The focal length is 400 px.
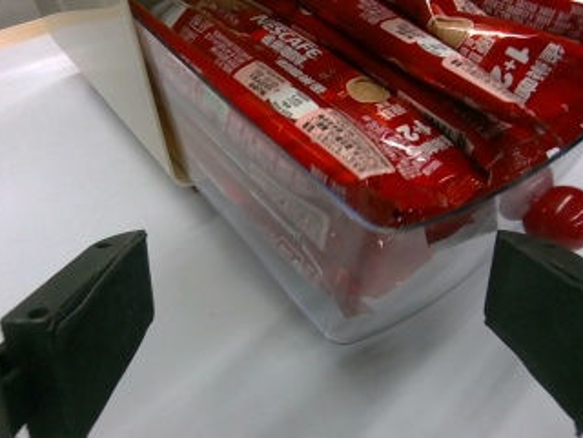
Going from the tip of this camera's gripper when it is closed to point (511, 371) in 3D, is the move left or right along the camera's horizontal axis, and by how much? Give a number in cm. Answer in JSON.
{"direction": "right", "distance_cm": 6.2}

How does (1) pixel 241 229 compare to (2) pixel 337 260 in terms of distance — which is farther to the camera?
(1) pixel 241 229

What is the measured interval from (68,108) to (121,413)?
17.6cm

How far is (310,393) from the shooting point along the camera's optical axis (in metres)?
0.12

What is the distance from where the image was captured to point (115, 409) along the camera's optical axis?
0.392 ft

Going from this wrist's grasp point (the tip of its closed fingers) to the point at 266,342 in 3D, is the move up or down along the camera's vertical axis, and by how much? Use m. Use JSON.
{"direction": "down", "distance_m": 0.034}

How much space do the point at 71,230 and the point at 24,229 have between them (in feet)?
0.07

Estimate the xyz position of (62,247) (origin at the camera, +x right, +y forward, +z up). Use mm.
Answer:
(-93, 159, -12)

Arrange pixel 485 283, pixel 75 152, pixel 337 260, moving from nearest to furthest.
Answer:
pixel 337 260 < pixel 485 283 < pixel 75 152

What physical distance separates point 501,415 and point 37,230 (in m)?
0.18

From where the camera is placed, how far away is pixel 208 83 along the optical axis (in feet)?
0.31

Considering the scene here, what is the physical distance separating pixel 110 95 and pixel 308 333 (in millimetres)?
134

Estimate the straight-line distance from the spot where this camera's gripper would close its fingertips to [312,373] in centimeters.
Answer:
4.4

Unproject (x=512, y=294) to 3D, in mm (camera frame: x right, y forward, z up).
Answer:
(46, 82, -16)

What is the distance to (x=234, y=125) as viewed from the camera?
0.320 feet

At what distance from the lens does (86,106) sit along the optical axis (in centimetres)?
22.2

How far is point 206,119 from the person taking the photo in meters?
0.11

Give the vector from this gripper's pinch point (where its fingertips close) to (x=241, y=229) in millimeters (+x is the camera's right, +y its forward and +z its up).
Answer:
(-25, 24, 4)

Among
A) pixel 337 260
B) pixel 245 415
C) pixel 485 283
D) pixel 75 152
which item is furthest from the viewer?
pixel 75 152

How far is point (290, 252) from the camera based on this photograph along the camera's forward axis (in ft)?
0.37

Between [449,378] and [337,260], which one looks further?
[449,378]

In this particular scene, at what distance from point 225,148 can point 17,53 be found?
24.5cm

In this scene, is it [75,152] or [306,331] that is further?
[75,152]

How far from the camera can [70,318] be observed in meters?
0.06

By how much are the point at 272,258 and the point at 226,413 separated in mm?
49

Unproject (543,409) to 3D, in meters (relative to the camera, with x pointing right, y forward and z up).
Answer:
(0.076, 0.119, -0.058)

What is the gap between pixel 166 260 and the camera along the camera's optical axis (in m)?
0.15
